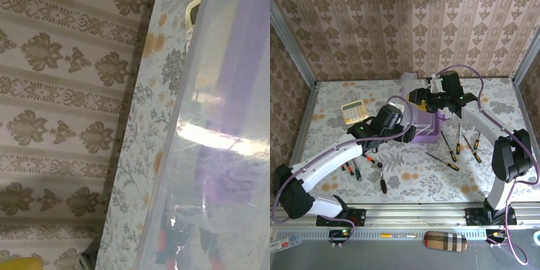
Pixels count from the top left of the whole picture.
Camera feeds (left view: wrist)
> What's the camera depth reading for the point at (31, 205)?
Approx. 28.1 inches
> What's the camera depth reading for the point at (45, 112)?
Approx. 26.8 inches
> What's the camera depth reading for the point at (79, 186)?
Approx. 29.4 inches
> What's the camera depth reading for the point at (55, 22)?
Approx. 25.5 inches
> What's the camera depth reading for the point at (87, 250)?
Approx. 31.2 inches
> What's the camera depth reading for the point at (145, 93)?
Approx. 24.1 inches
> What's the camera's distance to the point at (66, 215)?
Approx. 29.6 inches
